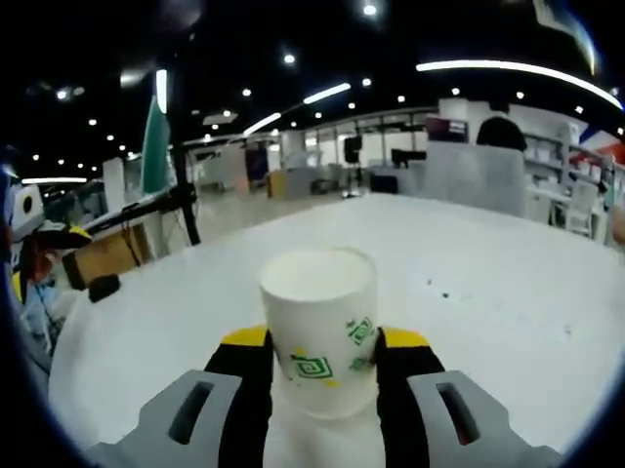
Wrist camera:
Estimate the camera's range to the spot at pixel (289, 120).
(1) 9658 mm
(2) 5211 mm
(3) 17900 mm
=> 2
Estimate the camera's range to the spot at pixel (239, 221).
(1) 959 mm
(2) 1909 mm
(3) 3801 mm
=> 3
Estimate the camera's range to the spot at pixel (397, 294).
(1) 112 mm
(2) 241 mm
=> 2
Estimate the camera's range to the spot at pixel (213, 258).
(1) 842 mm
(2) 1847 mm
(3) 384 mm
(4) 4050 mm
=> 3
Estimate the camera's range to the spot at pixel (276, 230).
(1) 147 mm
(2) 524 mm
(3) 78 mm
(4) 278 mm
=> 2
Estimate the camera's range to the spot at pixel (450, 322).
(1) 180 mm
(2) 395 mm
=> 1
